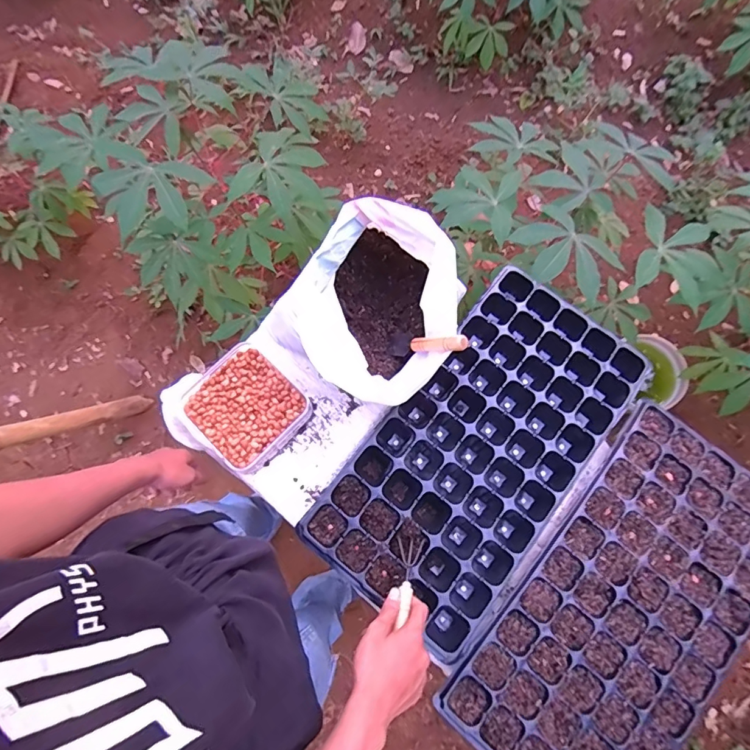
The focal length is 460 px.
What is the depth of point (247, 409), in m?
0.684
